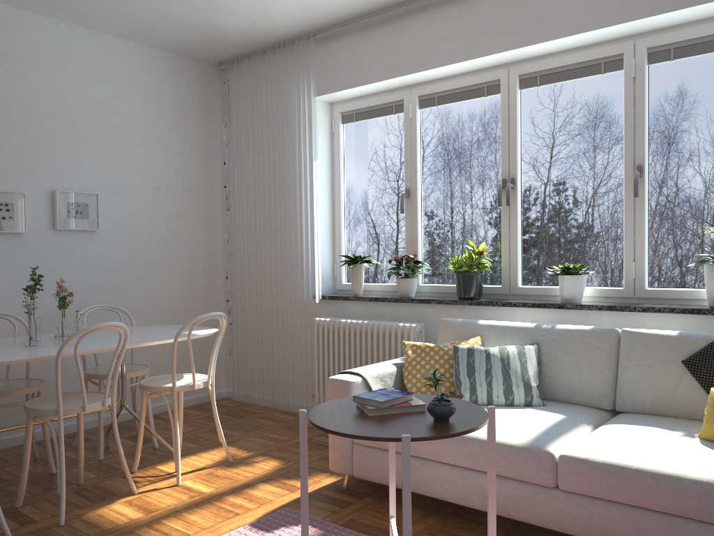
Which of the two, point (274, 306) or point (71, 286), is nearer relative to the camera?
point (71, 286)

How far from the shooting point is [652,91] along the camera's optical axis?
11.4ft

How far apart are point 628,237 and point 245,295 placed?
3.01m

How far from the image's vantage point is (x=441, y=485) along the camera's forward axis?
2.78 metres

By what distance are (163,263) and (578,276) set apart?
3179 mm

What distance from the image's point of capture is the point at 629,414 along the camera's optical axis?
2928mm

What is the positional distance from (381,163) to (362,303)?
3.52ft

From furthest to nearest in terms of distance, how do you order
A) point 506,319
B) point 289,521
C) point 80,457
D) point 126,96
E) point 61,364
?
point 126,96
point 61,364
point 506,319
point 80,457
point 289,521

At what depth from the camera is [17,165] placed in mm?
4118

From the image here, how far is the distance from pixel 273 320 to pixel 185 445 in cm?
127

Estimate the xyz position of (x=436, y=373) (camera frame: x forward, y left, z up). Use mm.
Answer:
(2028, -262, -311)

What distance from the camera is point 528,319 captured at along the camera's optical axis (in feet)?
12.1

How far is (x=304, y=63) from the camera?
4651mm

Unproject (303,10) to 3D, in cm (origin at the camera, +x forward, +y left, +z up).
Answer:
(423, 36, 183)

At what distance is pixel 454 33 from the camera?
3949 millimetres

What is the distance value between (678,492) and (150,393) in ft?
8.58

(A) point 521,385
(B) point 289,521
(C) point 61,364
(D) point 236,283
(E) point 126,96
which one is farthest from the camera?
(D) point 236,283

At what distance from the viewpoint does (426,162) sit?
4.41 m

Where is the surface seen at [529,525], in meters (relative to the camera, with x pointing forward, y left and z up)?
(2.78, -0.78, -1.11)

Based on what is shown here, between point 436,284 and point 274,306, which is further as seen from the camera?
point 274,306

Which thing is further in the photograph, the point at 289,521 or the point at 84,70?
the point at 84,70

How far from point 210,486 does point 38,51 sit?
3.13 metres

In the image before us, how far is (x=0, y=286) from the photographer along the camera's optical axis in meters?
4.04
